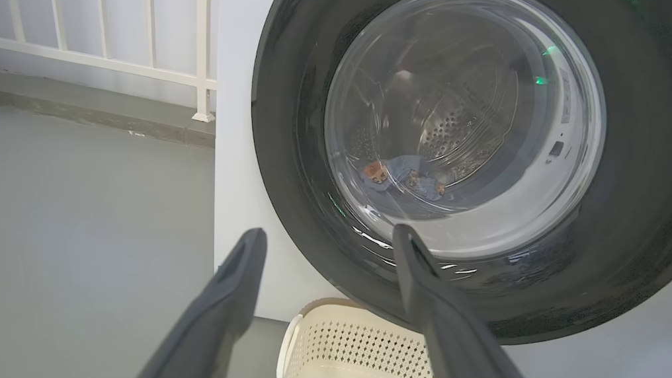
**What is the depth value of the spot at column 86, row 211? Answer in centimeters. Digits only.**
80.0

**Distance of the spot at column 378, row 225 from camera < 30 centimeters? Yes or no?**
No

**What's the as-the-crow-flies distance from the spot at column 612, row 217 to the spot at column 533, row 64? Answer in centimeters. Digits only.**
21.0

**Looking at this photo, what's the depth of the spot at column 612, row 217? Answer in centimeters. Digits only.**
27.8

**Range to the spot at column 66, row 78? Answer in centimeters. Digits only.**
117.8

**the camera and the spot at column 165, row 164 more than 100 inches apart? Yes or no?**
No

